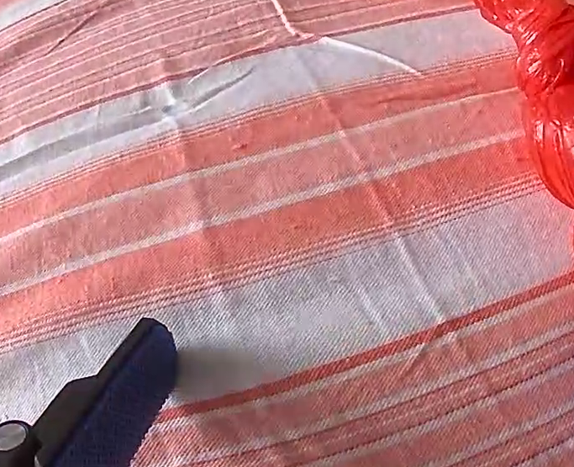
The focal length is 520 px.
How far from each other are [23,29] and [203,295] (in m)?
0.170

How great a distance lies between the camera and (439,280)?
11.8 centimetres

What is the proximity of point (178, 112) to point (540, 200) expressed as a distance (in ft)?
0.370

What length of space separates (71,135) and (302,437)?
0.400ft

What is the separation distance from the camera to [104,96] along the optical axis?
6.72 inches

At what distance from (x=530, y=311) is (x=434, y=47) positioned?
0.096 meters

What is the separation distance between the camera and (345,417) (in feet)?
0.347

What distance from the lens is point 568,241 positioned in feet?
0.385

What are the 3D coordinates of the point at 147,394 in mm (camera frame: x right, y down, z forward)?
(-31, 34, 104)

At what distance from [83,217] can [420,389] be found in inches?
4.06

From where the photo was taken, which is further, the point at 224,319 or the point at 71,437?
the point at 224,319

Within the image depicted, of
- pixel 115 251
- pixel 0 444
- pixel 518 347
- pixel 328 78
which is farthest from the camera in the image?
pixel 328 78

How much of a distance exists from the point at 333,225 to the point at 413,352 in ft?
0.127

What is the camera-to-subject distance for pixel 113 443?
0.089m

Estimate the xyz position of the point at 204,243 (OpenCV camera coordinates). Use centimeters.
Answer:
(-2.2, 0.3, 13.3)

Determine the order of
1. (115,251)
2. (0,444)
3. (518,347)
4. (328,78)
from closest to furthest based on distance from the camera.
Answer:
(0,444)
(518,347)
(115,251)
(328,78)

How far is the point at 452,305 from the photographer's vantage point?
4.50 inches

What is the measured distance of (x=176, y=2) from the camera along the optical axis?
0.642 ft

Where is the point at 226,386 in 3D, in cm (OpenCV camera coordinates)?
(-1.5, 3.5, 11.4)

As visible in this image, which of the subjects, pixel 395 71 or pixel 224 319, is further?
pixel 395 71

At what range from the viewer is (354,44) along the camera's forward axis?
165mm

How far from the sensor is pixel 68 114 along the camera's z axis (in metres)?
0.169

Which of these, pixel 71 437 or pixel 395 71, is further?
pixel 395 71
